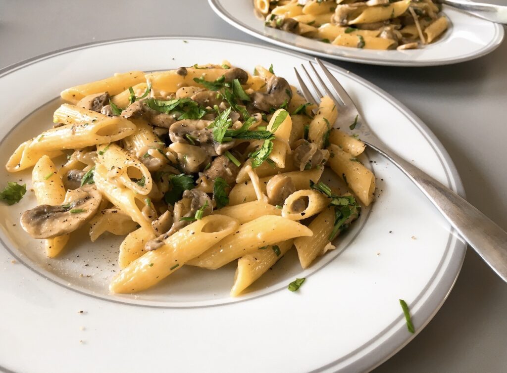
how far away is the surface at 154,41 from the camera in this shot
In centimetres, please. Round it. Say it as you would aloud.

Thirty-eight centimetres

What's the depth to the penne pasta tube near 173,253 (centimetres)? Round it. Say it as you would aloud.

Twenty-seven centimetres

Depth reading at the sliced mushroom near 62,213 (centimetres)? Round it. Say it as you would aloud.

Twenty-eight centimetres

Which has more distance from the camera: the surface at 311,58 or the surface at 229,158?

The surface at 311,58

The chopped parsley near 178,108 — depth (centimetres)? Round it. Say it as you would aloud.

Thirty-one centimetres

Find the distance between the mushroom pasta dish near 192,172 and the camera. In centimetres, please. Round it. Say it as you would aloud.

Thirty centimetres

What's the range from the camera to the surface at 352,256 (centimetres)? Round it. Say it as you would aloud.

Twenty-seven centimetres

